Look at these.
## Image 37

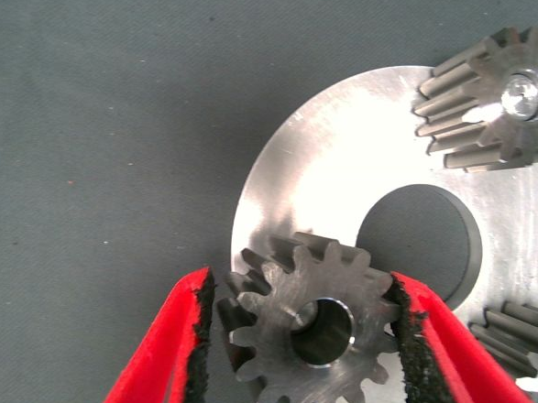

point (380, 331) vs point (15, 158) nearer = point (380, 331)
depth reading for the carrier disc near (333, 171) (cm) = 12
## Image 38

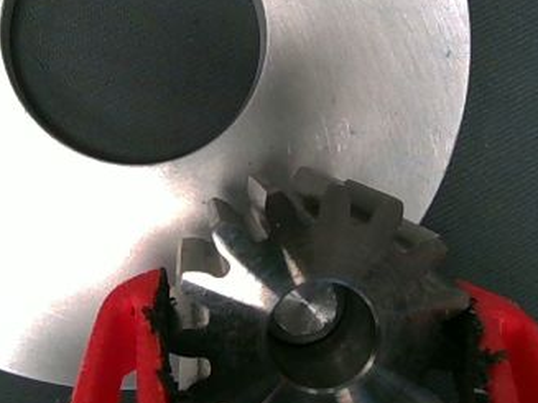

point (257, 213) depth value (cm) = 9
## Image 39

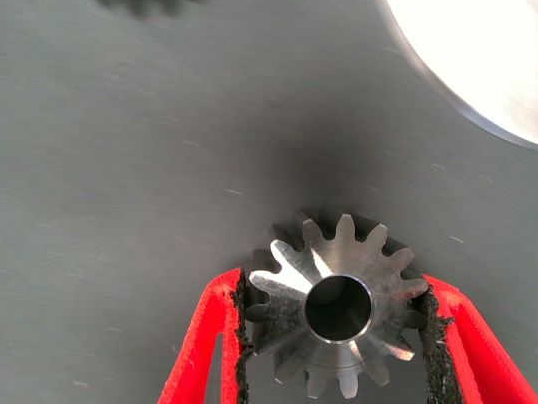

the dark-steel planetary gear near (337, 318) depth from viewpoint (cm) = 9
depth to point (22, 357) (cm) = 11
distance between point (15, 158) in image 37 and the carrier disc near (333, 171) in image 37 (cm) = 11
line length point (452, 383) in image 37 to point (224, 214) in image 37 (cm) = 8
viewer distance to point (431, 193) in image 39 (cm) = 11
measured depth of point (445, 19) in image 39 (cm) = 10
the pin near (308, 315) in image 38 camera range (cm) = 9
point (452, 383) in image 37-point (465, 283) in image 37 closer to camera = point (452, 383) in image 37
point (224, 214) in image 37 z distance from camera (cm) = 13
